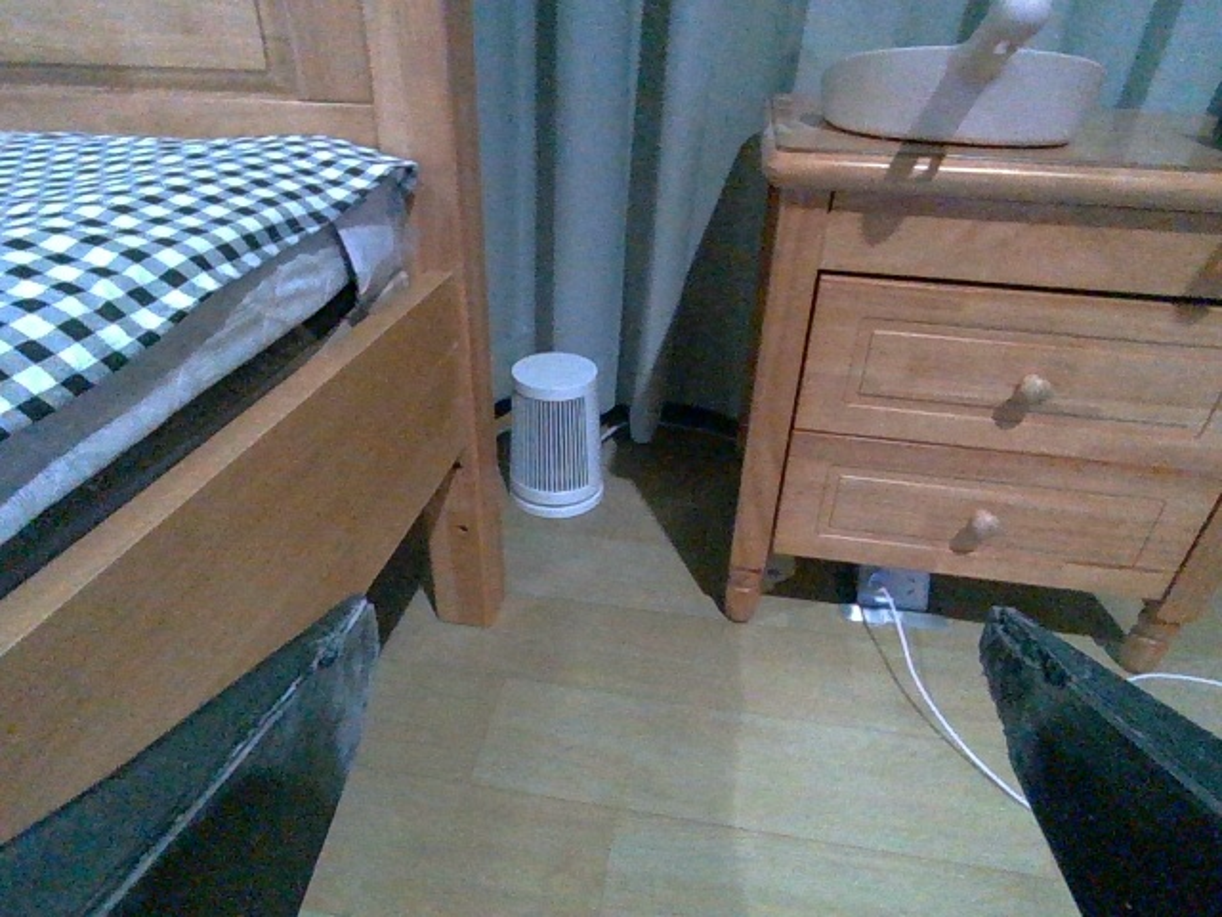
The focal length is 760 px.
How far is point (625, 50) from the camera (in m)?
0.837
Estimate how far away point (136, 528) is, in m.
0.292
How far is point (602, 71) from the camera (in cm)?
83.7
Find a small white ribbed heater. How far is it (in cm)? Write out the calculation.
Location: (554, 449)
Endpoints: (556, 354), (556, 516)
Span in pixels = 516 - 354 = 162 px
True span ≈ 20.9 cm
Distance = focal length · true span / span in pixels = 760 · 20.9 / 162 = 98.0 cm
